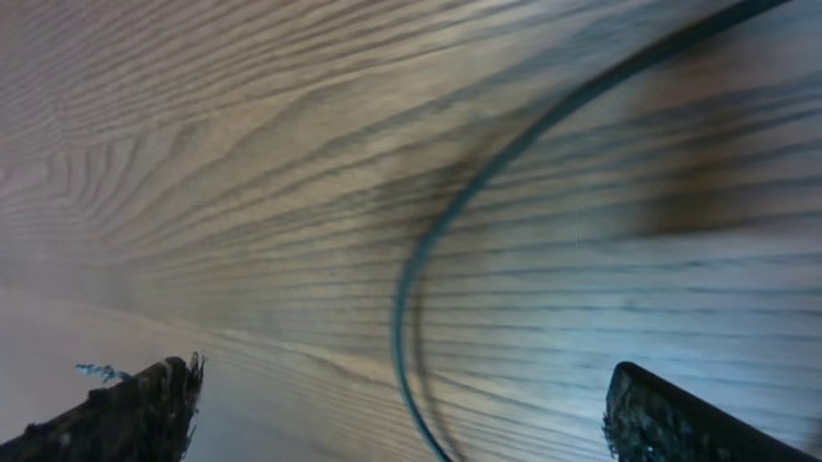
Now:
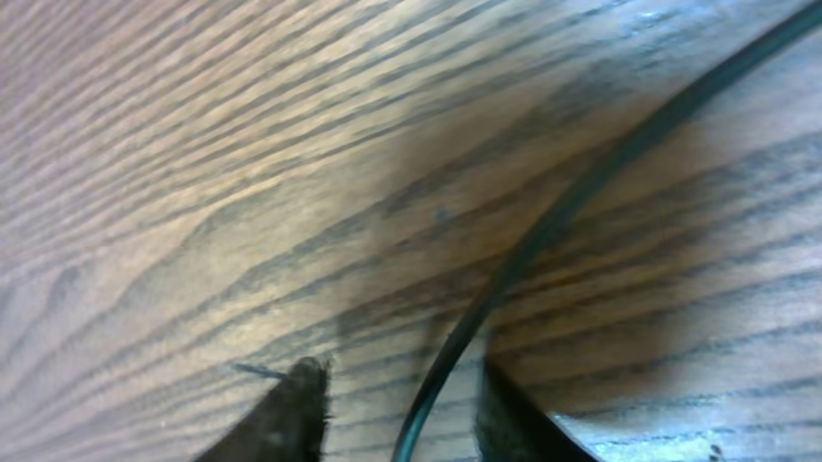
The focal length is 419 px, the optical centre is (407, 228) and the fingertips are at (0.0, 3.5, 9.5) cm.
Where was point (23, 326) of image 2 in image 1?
[151, 165]
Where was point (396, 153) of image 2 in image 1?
[449, 65]
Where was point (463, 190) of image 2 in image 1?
[493, 100]
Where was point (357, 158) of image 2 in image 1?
[420, 65]
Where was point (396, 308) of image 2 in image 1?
[432, 181]
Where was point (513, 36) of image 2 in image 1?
out of view
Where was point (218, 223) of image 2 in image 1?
[308, 103]
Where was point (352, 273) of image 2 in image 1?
[404, 152]
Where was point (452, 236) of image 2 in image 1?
[481, 133]
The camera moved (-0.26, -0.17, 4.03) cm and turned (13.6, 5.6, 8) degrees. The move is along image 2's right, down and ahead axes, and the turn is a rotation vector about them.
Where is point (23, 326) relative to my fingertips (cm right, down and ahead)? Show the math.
In image 1: (151, 165)
Lens distortion: small
Corrected for the turn = (151, 165) rotated by (-13.6, -5.6, -8) degrees = (90, 306)
Parallax in x = 90 − 23 = 67 px
Pixels from centre = 90 − 407 = -317 px
Depth = (focal length × move right − pixels from centre × move ahead) / parallax = (419 × (-0.26) − (-317) × 4.03) / 67 = (-108.94 − (-1277.51)) / 67 = 1168.57 / 67 = 17.4 cm
Right of the camera ≈ -16.1 cm
Down from the camera ≈ 4.1 cm
From the fingertips = (right, down, depth) − fingertips = (-16.1, 4.1, 17.4) − (0.0, 3.5, 9.5) = (-16.1, 0.6, 7.9) cm
Is that point where the fingertips would close? no
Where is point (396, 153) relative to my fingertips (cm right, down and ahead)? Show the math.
In image 1: (449, 65)
Lens distortion: small
Corrected for the turn = (449, 65) rotated by (-13.6, -5.6, -8) degrees = (392, 171)
Parallax in y = 171 − 153 = 18 px
Pixels from centre = 171 − 228 = -57 px
Depth = (focal length × move down − pixels from centre × move ahead) / parallax = (419 × (-0.17) − (-57) × 4.03) / 18 = (-71.23 − (-229.71)) / 18 = 158.48 / 18 = 8.8 cm
Right of the camera = (x − centre x) × depth / focal length = (396 − 407) × 8.8 / 419 = -0.2 cm
Down from the camera = (y − centre y) × depth / focal length = (153 − 228) × 8.8 / 419 = -1.6 cm
From the fingertips = (right, down, depth) − fingertips = (-0.2, -1.6, 8.8) − (0.0, 3.5, 9.5) = (-0.2, -5.1, -0.7) cm
Is that point where the fingertips would close? no
